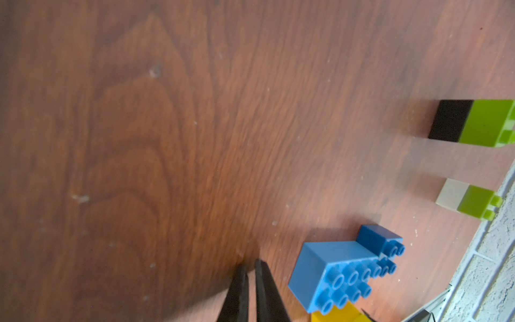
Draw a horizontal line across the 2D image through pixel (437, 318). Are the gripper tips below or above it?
In the 2D image, the gripper tips are above pixel (437, 318).
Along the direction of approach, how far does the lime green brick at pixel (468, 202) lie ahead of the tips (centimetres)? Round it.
Around 9 cm forward.
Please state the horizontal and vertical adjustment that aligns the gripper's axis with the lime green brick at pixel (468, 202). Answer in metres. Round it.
Go 0.23 m to the right and 0.04 m down.
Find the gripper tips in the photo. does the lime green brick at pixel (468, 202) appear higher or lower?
In the photo, the lime green brick at pixel (468, 202) appears higher than the gripper tips.
